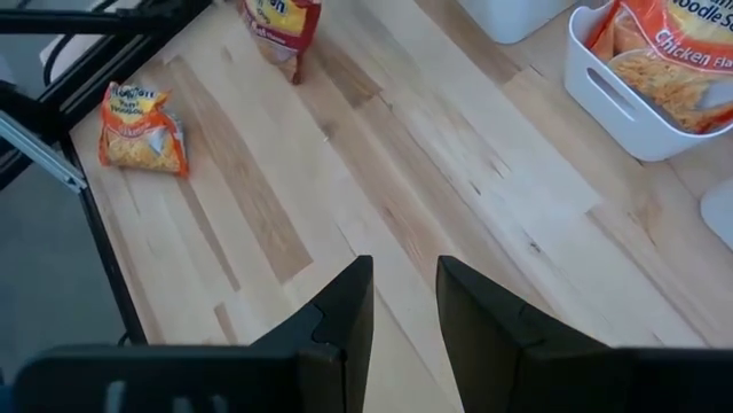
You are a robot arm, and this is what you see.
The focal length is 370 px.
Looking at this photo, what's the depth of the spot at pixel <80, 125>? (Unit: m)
It's roughly 0.551 meters from the lens.
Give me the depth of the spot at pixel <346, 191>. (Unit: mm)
Roughly 407 millimeters.
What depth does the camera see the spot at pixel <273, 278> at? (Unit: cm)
41.0 centimeters from the camera.
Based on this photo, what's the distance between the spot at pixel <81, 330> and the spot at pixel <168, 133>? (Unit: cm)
About 27.9 centimeters, straight-line.
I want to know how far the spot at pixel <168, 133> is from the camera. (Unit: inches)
That's 17.9 inches.
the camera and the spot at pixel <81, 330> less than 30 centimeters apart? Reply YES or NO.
NO
